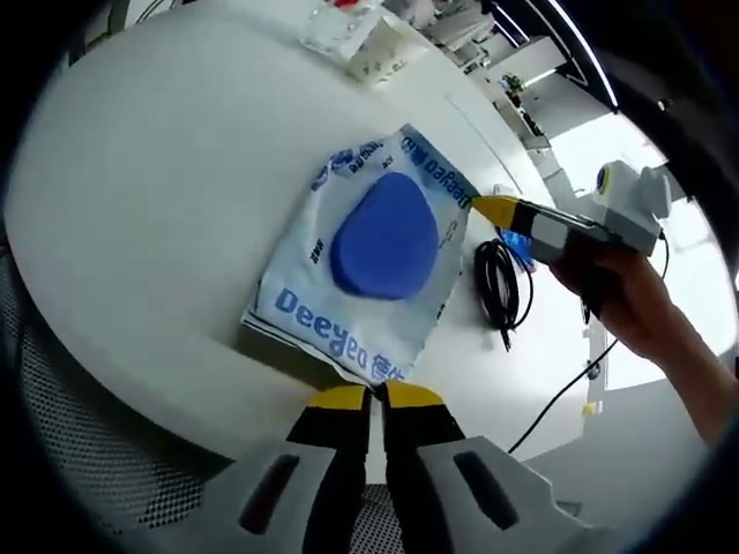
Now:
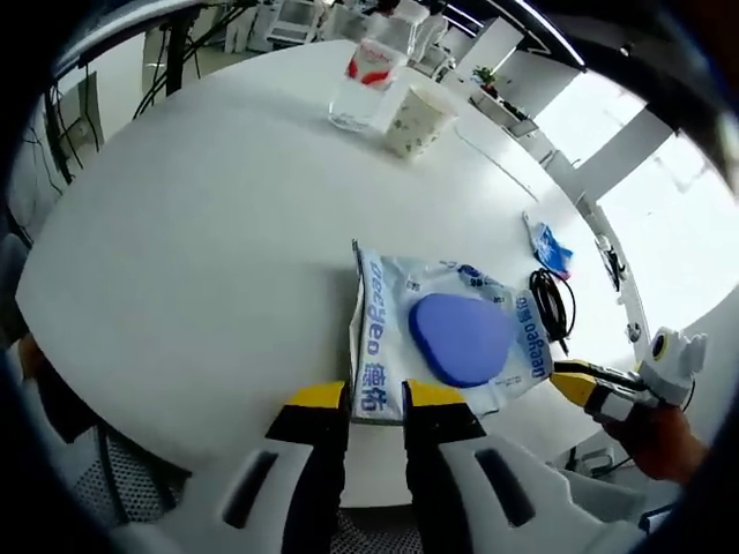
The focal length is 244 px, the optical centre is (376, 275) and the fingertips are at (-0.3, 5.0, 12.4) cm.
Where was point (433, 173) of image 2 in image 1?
[392, 104]
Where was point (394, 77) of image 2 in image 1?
[368, 6]
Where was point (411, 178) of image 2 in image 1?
[366, 102]
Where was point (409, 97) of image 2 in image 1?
[378, 24]
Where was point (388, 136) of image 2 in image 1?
[351, 61]
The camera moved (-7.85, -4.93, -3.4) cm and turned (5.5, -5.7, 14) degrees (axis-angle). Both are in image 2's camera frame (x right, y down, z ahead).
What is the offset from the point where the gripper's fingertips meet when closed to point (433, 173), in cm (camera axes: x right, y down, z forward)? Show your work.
Match in image 1: (392, 104)
Lens distortion: too large to triangulate
Depth by eye ≈ 28.8 cm
Right of the camera ≈ 7.3 cm
Down from the camera ≈ -13.0 cm
From the fingertips = (right, down, depth) - fingertips = (7.3, -13.0, 28.8) - (-0.3, 5.0, 12.4) = (7.6, -18.0, 16.4) cm
Between the fingers? no
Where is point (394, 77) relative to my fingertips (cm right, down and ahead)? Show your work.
Match in image 1: (368, 6)
Lens distortion: too large to triangulate
Depth by eye ≈ 19.5 cm
Right of the camera ≈ 1.9 cm
Down from the camera ≈ -20.9 cm
From the fingertips = (right, down, depth) - fingertips = (1.9, -20.9, 19.5) - (-0.3, 5.0, 12.4) = (2.2, -25.9, 7.1) cm
Between the fingers? no
